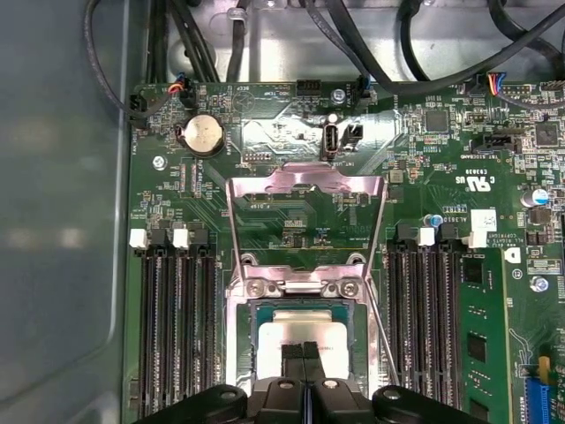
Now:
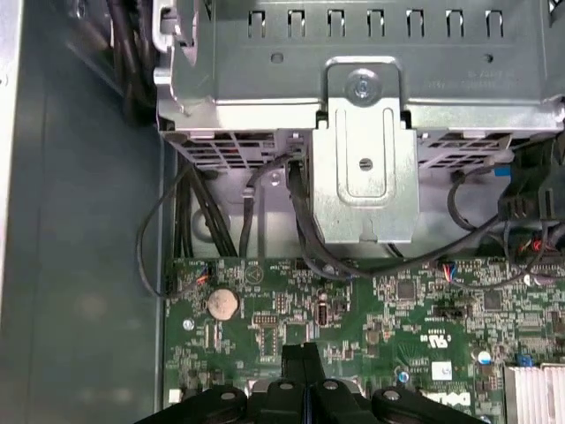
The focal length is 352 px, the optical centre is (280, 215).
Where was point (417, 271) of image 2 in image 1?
[449, 98]
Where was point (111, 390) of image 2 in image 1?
[34, 170]
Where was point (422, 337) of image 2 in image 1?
[458, 179]
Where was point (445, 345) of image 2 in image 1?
[487, 189]
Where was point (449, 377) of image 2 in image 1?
[494, 228]
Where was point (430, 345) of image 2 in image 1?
[468, 189]
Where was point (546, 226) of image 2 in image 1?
out of view
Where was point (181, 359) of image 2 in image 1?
[150, 207]
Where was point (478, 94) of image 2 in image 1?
out of view
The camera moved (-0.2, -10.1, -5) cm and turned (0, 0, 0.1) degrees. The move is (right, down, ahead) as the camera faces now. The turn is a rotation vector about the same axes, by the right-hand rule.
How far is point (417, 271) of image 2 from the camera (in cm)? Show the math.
Match in image 1: (449, 98)
Lens distortion: small
Without the rotation = (449, 98) rotated by (0, 0, -0.1) degrees = (449, 98)
Parallax in y = 98 - 271 = -173 px
Pixels from centre = 98 - 215 = -117 px
Depth = (focal length * move down - pixels from centre * move ahead) / parallax = (352 * (-10.1) - (-117) * (-5)) / (-173) = (-3555.2 - 585) / (-173) = -4140.2 / (-173) = 23.9 cm
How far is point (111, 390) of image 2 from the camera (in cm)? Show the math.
Match in image 1: (34, 170)
Lens distortion: small
Without the rotation = (34, 170) rotated by (0, 0, -0.1) degrees = (34, 170)
Parallax in y = 170 - 390 = -220 px
Pixels from centre = 170 - 215 = -45 px
Depth = (focal length * move down - pixels from centre * move ahead) / parallax = (352 * (-10.1) - (-45) * (-5)) / (-220) = (-3555.2 - 225) / (-220) = -3780.2 / (-220) = 17.2 cm
